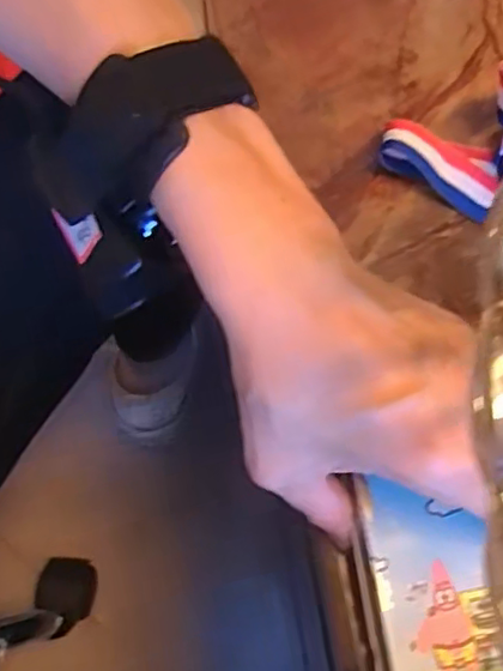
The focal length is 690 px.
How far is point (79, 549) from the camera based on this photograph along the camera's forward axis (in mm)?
687

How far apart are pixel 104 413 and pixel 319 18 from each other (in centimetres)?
44.9

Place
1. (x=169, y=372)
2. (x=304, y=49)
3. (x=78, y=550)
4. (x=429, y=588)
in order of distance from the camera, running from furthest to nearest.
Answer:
(x=78, y=550) → (x=169, y=372) → (x=304, y=49) → (x=429, y=588)

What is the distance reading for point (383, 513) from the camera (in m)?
0.247

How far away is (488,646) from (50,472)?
21.07 inches

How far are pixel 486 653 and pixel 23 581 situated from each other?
0.538 metres

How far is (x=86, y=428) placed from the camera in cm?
69.9

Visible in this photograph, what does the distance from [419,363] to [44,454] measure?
1.828ft

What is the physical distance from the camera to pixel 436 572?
0.242 metres

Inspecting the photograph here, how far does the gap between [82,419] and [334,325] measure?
53.5cm

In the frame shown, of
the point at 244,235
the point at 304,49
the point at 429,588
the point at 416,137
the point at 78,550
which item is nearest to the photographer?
the point at 244,235

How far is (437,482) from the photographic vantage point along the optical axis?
206mm

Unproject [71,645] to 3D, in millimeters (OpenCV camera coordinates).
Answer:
(-164, 282, 661)

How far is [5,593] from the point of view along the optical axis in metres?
0.666

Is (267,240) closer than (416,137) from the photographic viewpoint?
Yes

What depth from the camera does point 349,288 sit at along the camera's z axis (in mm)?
214

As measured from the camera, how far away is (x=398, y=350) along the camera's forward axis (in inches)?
8.25

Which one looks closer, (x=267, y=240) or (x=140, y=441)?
(x=267, y=240)

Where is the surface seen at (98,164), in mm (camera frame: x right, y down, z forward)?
(-46, -52, 211)

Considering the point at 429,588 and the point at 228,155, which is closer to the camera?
the point at 228,155

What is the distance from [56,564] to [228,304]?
20.41 inches

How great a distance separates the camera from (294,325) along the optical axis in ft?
0.675

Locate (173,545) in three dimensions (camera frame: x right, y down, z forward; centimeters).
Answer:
(-7.6, 20.4, 69.5)
